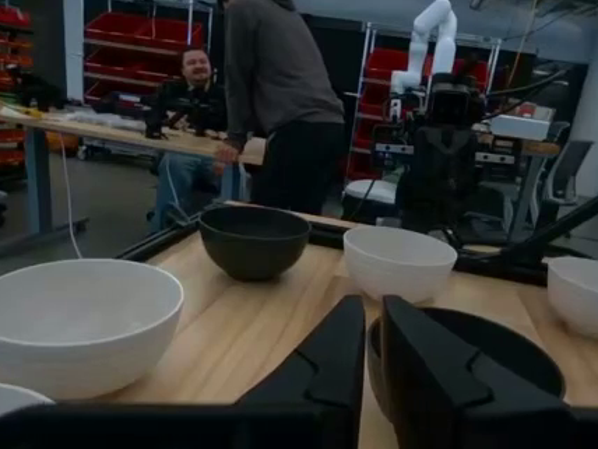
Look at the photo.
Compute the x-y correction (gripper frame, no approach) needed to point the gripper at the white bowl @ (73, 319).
24.9 centimeters to the left; 14.7 centimeters down
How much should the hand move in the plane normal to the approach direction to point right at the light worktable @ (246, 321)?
11.6 centimeters to the left; 20.4 centimeters down
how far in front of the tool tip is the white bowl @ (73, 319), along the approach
25.8 centimeters
